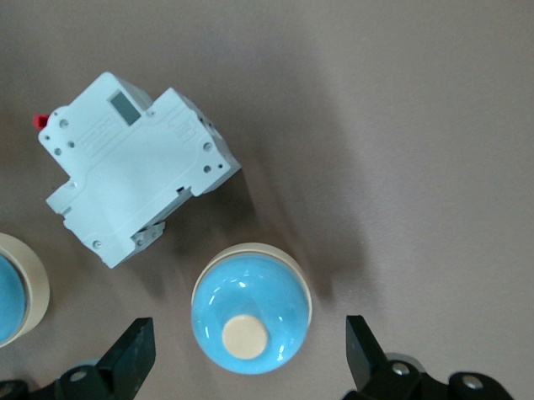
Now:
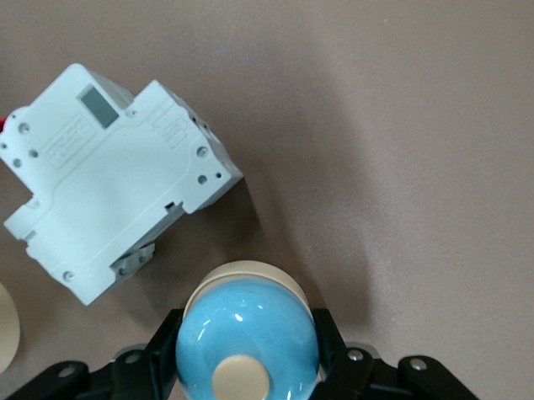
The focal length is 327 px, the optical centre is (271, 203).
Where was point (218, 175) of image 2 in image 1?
[220, 166]
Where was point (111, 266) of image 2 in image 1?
[132, 237]
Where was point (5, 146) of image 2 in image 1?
[48, 138]
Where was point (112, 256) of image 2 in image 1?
[132, 229]
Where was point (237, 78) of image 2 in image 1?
[238, 83]
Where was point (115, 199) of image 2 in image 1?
[136, 183]
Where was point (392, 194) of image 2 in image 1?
[367, 186]
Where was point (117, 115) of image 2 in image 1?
[139, 115]
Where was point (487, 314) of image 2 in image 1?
[443, 290]
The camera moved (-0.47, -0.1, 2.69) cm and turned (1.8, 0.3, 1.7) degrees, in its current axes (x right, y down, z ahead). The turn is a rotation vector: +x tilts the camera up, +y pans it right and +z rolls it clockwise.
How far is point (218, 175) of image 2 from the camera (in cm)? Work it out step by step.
Match in image 1: (220, 166)
Lens distortion: small
Corrected for the turn = (220, 166) rotated by (-1.8, -0.3, -1.7) degrees = (217, 178)
Parallax in y = 178 - 175 = 3 px, too small to triangulate
Estimated depth ≈ 11.3 cm
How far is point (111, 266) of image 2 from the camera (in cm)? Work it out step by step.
Match in image 1: (132, 237)
Lens distortion: small
Corrected for the turn = (132, 237) rotated by (-1.8, -0.3, -1.7) degrees = (131, 252)
Parallax in x = 131 - 111 = 20 px
Pixels from centre = 131 - 271 = -140 px
Depth = (focal length · move right - pixels from centre · move ahead) / parallax = (327 · (-0.47) - (-140) · 2.69) / 20 = (-153.69 - (-376.6)) / 20 = 222.91 / 20 = 11.1 cm
